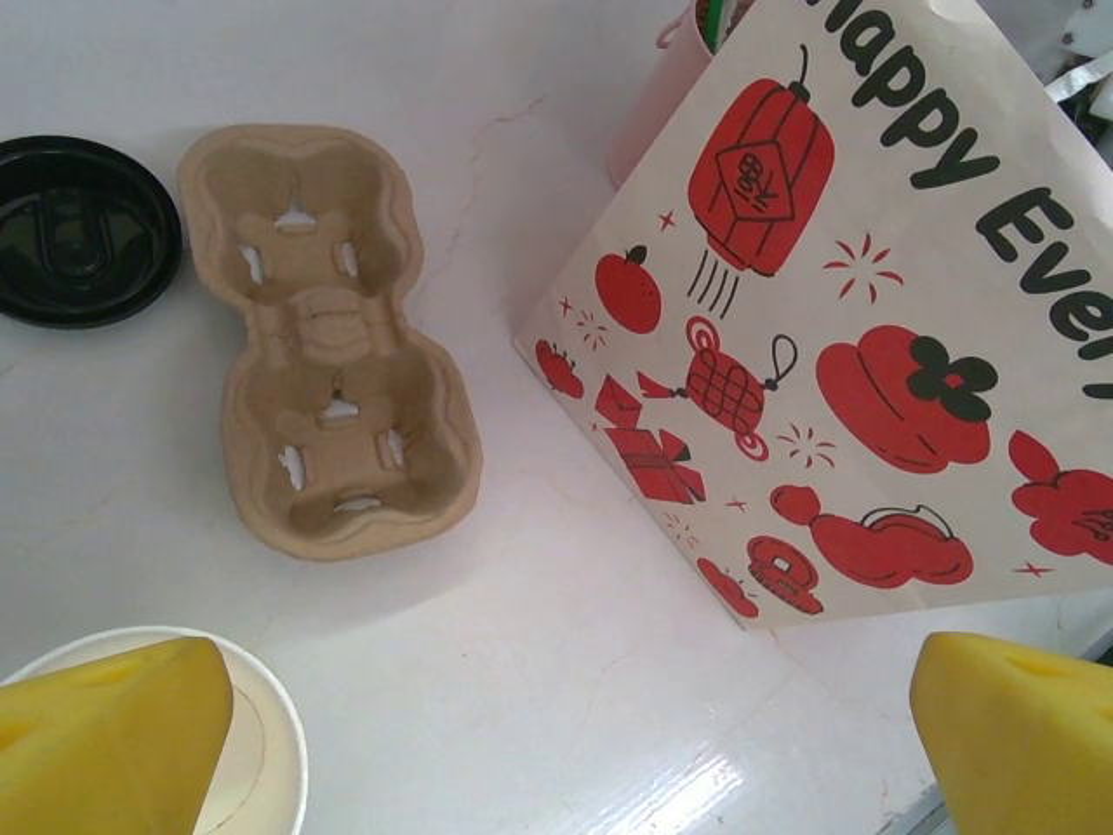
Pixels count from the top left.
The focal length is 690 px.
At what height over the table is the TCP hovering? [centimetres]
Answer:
~24.1 cm
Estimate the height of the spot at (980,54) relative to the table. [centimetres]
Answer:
~25.7 cm
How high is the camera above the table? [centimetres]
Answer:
~33.3 cm
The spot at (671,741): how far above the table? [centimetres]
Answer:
~0.0 cm
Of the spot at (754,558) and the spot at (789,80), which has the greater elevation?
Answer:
The spot at (789,80)
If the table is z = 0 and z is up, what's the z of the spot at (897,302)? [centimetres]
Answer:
~20.0 cm
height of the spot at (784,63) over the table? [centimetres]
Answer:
~21.9 cm
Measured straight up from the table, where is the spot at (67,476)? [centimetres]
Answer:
~0.0 cm
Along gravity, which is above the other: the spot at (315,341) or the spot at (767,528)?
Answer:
The spot at (767,528)
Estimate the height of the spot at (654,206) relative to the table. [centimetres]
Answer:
~14.3 cm
